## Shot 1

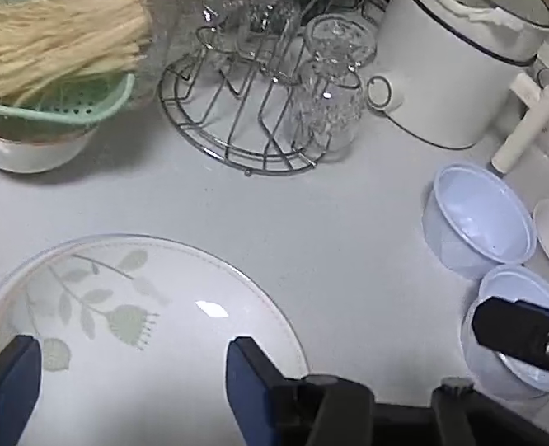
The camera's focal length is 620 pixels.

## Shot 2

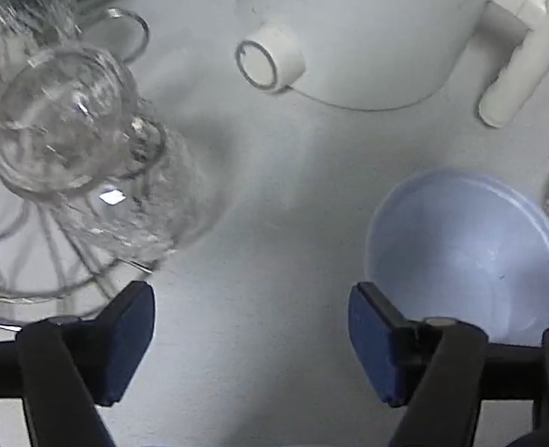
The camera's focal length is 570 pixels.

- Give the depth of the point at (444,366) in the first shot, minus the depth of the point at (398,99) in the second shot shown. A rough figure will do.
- 4 in
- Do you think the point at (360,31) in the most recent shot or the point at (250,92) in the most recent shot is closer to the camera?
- the point at (360,31) in the most recent shot
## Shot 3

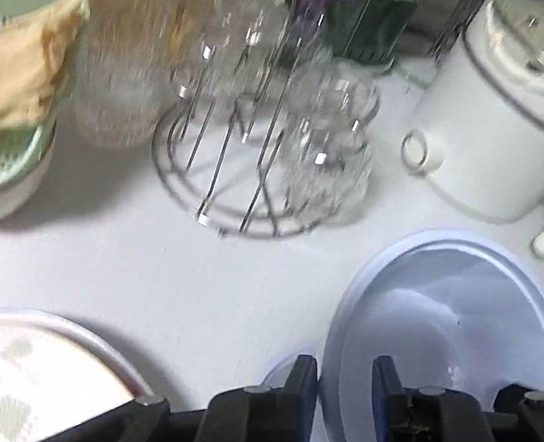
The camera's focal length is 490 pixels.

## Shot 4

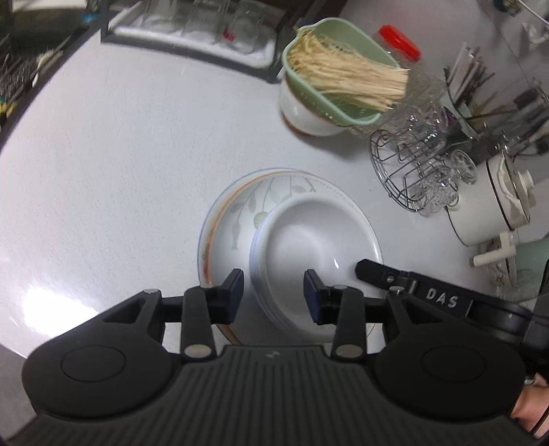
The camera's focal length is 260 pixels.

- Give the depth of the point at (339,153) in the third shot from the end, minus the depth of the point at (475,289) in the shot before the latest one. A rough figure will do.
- 6 in
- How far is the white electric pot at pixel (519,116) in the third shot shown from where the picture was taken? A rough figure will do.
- 14 in
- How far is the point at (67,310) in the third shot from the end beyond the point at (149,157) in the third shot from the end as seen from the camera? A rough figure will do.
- 2 in
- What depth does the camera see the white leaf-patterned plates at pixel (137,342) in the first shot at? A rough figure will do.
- 15 in
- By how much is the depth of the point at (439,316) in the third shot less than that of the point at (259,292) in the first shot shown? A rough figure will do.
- 8 in
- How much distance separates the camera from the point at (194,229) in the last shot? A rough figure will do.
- 10 in
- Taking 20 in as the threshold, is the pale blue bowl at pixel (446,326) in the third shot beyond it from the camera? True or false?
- false
